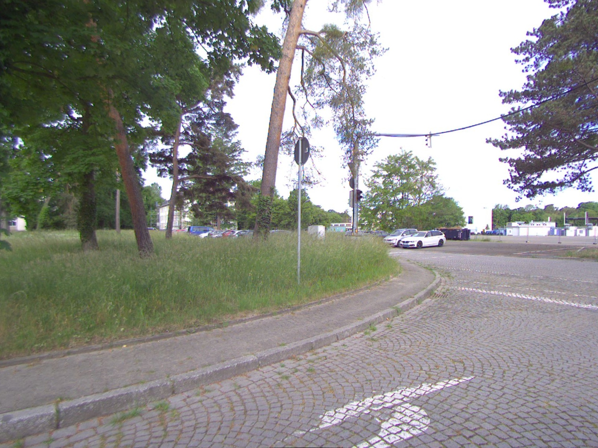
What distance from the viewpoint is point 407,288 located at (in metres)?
8.99

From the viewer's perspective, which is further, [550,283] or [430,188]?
[430,188]

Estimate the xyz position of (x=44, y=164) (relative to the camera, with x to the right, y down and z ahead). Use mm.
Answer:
(-11088, -2516, 16339)

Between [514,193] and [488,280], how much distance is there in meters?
20.8

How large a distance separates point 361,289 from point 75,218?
13.5 metres

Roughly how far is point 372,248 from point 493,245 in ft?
68.5

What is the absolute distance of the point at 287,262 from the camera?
8.25 meters

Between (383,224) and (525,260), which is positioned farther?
(383,224)

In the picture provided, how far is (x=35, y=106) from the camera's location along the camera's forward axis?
19.4 ft

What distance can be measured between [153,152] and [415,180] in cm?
2604

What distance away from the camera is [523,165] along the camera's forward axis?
79.2 ft

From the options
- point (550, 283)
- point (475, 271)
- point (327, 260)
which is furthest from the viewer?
point (475, 271)

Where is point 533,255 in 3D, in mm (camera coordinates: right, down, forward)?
(13348, 1703, 20657)

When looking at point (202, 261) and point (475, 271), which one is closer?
point (202, 261)

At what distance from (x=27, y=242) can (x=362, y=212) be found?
31.3 m

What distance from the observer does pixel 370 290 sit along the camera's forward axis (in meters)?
8.51

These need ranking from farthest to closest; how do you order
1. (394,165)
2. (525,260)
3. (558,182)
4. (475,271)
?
(394,165) → (558,182) → (525,260) → (475,271)

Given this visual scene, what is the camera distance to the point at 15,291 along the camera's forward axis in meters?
5.68

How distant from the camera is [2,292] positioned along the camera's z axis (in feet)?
17.2

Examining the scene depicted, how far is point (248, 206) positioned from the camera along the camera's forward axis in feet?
104

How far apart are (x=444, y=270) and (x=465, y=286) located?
4129 mm

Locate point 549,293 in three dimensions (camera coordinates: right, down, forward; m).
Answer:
(5.98, 1.59, 8.61)

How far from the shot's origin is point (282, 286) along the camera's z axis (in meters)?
7.63
